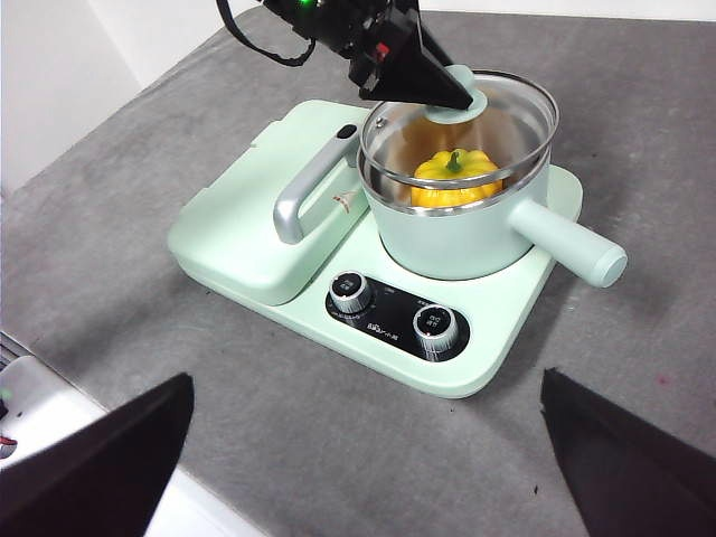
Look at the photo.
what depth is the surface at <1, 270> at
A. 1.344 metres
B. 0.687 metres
B
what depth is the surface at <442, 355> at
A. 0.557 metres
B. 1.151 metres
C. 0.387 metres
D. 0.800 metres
C
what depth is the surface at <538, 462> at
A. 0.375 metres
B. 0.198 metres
A
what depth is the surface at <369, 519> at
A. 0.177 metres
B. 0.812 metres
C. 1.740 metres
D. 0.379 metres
D
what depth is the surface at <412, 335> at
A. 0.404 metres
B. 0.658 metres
A
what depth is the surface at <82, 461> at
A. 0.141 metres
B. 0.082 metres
B
